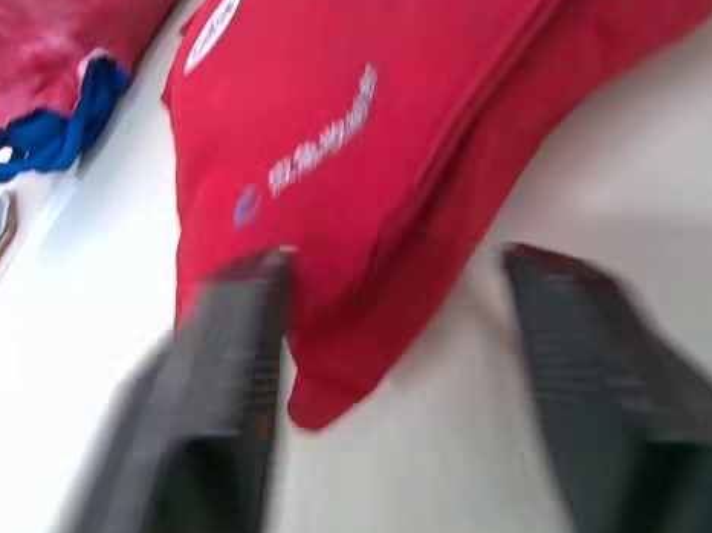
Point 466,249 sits 110mm from the camera.
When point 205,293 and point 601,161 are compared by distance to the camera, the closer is point 205,293.
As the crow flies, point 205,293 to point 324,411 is 53mm.
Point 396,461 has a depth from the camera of 129mm.
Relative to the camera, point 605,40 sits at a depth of 102mm.
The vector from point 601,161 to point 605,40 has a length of 27mm.
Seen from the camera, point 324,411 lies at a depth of 121mm.
